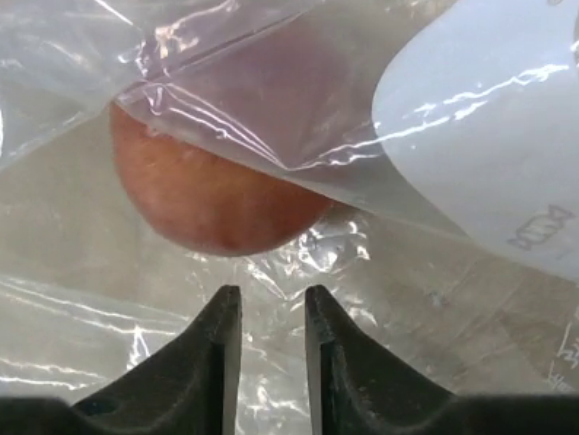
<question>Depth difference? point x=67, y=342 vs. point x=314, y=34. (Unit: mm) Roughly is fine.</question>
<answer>75 mm</answer>
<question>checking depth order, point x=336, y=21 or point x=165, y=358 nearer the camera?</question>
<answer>point x=165, y=358</answer>
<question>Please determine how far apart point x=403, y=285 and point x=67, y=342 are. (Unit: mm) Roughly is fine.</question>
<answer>155 mm</answer>
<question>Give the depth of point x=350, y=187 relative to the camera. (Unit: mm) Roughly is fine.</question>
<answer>160 mm</answer>
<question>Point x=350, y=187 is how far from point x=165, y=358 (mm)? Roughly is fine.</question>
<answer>82 mm</answer>
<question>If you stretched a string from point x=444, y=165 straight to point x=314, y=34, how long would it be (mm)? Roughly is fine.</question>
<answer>57 mm</answer>
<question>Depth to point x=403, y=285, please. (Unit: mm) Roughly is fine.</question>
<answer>162 mm</answer>
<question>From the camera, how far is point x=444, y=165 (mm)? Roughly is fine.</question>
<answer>142 mm</answer>
